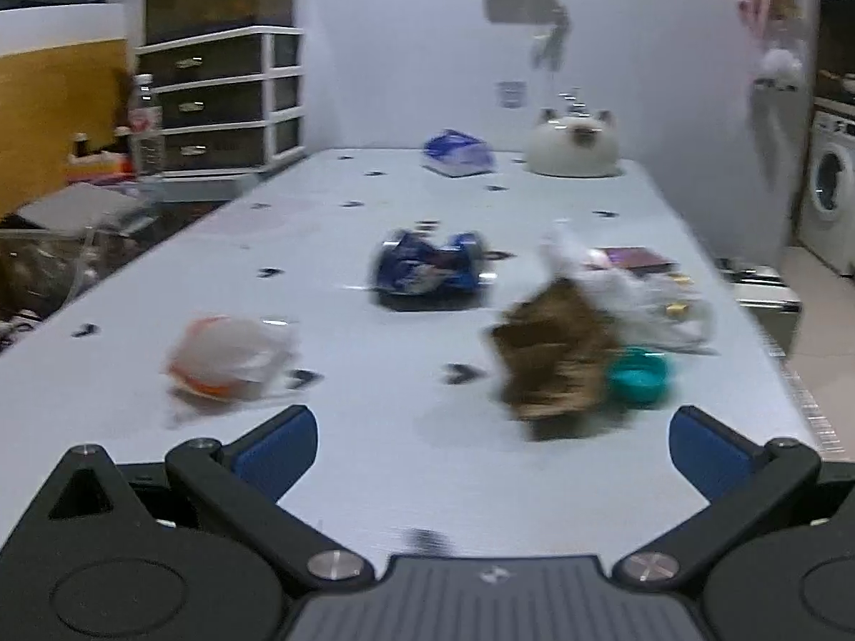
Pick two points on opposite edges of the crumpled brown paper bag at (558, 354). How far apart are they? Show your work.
Physical span ≈ 9.1 cm
Opposite edges: (503, 394), (610, 317)
Apparent span = √((610 − 503)² + (394 − 317)²) = 132 px
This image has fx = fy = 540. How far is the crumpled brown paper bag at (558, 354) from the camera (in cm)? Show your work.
Depth = focal length × physical span / apparent span = 540 × 9.1 / 132 = 37.2 cm
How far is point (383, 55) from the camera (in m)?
1.064
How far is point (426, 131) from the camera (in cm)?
112.6
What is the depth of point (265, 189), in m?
0.854
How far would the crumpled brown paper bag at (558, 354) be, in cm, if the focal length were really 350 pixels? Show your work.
Depth = focal length × physical span / apparent span = 350 × 9.1 / 132 = 24.1 cm
